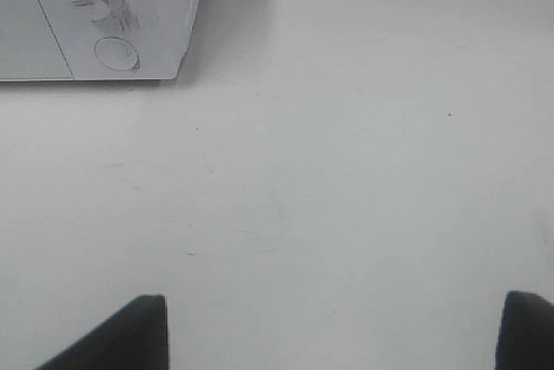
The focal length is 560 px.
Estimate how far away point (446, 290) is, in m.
0.39
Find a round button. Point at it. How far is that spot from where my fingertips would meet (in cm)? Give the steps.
Where the fingertips would meet: at (334, 334), depth ≈ 12.0 cm
Round button: at (118, 52), depth ≈ 49.1 cm
Forward = object depth − fingertip depth = 49.1 − 12.0 = 37.1 cm
Right of the fingertips ≈ -18.6 cm
Down from the fingertips ≈ -14.7 cm
Distance = √(forward² + right² + down²) = √(37.1² + (-18.6)² + (-14.7)²) = 44.0 cm
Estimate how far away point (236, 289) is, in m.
0.39
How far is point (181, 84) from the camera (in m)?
0.53
